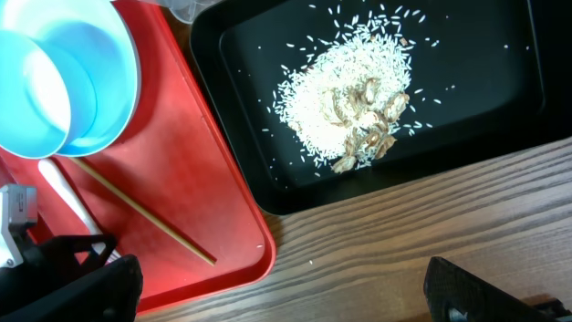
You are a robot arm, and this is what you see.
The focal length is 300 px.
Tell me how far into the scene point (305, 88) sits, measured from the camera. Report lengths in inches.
Approximately 10.7 inches.
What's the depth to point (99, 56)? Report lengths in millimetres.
Somewhere near 293 millimetres.
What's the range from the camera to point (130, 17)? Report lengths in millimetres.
Approximately 283 millimetres.
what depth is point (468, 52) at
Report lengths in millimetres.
It's about 245 millimetres away.
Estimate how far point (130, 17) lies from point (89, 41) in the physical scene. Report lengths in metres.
approx 0.050 metres
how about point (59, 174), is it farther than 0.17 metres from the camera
yes
